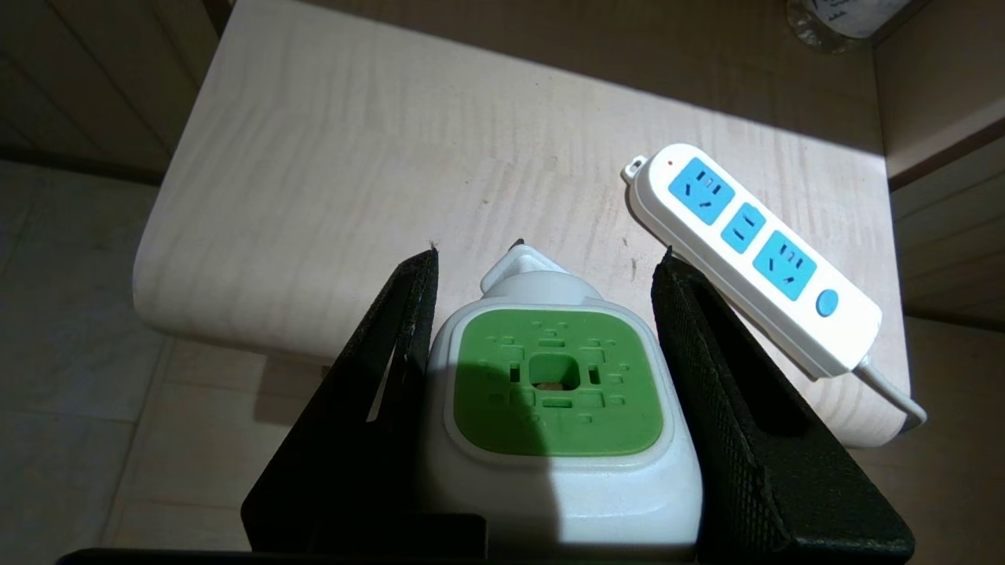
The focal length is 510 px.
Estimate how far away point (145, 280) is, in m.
0.27
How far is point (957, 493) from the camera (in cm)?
115.2
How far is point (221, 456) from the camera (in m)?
0.91
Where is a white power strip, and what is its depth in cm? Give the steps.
Location: (818, 316)
Edge pixels: (751, 319), (814, 250)
Apparent span = √((814 − 751)² + (319 − 250)²) = 93 px
Real span ≈ 5.5 cm
Distance from the camera = focal length × real span / apparent span = 510 × 5.5 / 93 = 30.2 cm
